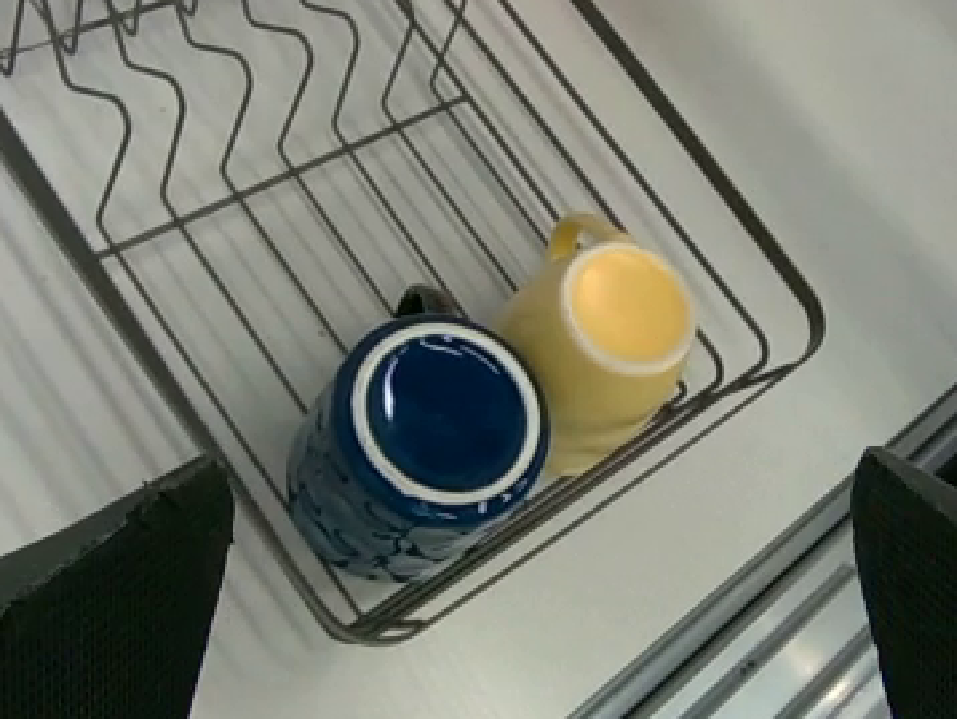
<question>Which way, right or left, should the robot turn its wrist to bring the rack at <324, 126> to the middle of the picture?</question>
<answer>left</answer>
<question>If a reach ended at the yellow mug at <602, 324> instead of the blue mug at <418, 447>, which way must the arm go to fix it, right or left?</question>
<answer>left</answer>
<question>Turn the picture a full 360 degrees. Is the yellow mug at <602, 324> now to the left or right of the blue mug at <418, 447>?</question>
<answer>right</answer>
